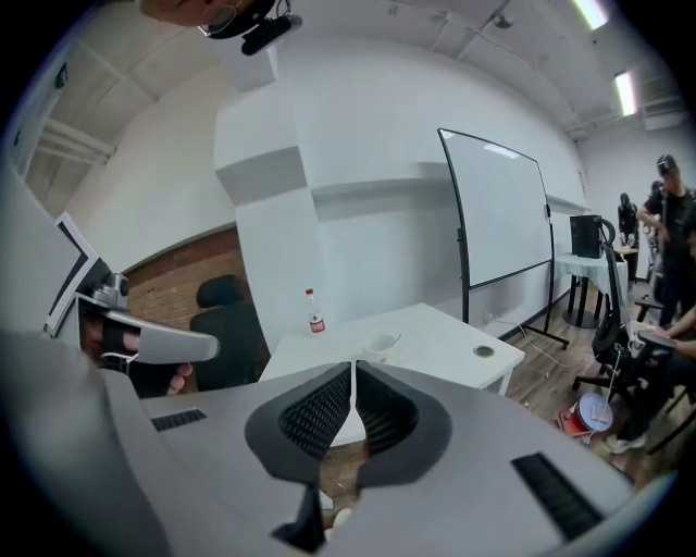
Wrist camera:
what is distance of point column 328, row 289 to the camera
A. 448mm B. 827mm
B
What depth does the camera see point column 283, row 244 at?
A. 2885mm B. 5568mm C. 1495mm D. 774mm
D
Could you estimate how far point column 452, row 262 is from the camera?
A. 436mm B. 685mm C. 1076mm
C
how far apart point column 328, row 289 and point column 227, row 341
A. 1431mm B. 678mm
B
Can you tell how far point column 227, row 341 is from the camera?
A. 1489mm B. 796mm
B
